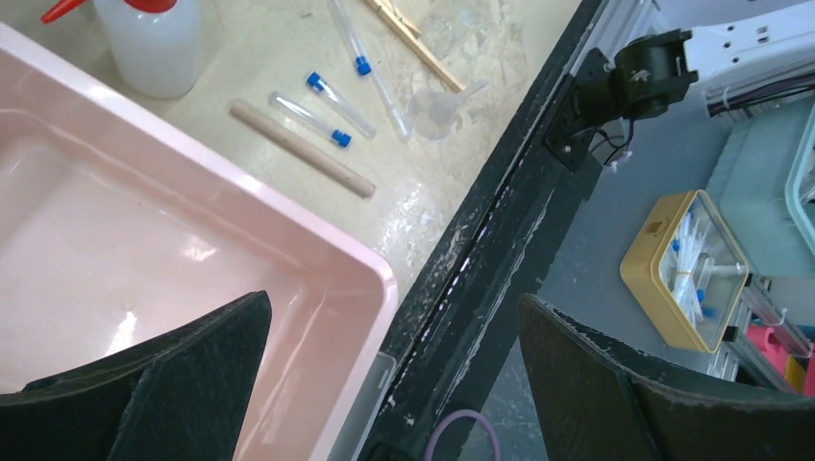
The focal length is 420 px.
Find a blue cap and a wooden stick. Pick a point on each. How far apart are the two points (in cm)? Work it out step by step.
Blue cap: pixel (340, 136), depth ≈ 41.4 cm
Wooden stick: pixel (244, 112), depth ≈ 37.2 cm
Offset across the image ≈ 8.1 cm
Depth offset = 41.4 - 37.2 = 4.2 cm
Total distance = sqrt(offset across the image^2 + depth offset^2) = sqrt(8.1^2 + 4.2^2) = 9.1 cm
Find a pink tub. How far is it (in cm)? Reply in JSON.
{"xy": [145, 232], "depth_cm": 33.2}
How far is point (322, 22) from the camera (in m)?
0.422
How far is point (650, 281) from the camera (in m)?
0.570
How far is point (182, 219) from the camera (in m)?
0.345
